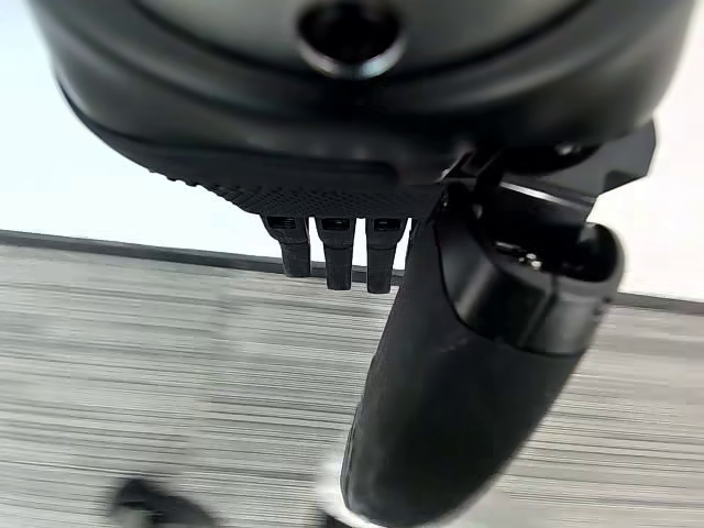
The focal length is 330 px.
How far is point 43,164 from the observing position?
43.7 cm

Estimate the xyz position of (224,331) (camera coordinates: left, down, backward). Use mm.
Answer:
(240, 92, -560)

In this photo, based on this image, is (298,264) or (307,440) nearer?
(298,264)

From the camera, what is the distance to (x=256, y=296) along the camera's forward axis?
572mm

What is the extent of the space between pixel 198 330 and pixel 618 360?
728mm

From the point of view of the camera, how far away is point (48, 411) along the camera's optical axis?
0.528 m

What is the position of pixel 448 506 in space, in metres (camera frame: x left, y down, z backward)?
(-0.021, 0.059, -0.085)

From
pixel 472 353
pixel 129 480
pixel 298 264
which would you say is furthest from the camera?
pixel 129 480

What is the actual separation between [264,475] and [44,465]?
34.6 cm

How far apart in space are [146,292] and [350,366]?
0.364 m

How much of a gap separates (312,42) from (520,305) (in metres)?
0.049

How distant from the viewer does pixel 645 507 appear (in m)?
0.562

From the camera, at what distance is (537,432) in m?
0.564

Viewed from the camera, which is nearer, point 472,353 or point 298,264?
point 472,353

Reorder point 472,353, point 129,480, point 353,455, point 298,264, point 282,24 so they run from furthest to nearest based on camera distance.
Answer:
point 129,480 > point 298,264 > point 353,455 > point 472,353 > point 282,24

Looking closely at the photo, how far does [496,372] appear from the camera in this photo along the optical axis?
63 millimetres

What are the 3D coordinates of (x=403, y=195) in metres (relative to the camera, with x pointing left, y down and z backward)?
(-0.008, -0.017, -0.071)

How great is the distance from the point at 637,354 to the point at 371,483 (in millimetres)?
704

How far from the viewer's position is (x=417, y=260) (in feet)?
0.216

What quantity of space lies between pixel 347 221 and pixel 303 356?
0.480 meters

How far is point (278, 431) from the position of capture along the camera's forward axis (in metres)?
0.543

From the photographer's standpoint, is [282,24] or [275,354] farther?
[275,354]

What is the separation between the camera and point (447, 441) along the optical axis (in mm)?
73
